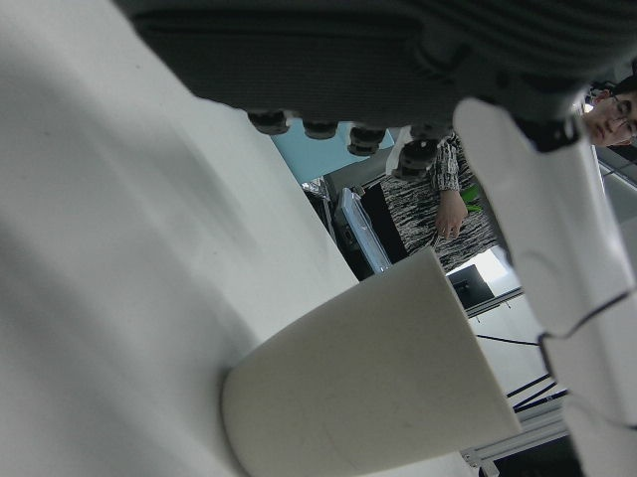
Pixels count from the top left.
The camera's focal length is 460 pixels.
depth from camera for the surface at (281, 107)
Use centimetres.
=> 9.3 centimetres, roughly.
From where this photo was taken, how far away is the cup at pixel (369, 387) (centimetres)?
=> Looks like 15.4 centimetres.
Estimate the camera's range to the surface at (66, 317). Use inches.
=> I'd estimate 5.5 inches.
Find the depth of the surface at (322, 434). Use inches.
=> 6.4 inches, roughly.
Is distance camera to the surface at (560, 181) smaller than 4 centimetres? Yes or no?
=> no
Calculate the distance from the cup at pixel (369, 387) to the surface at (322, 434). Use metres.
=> Straight line: 0.026 metres.
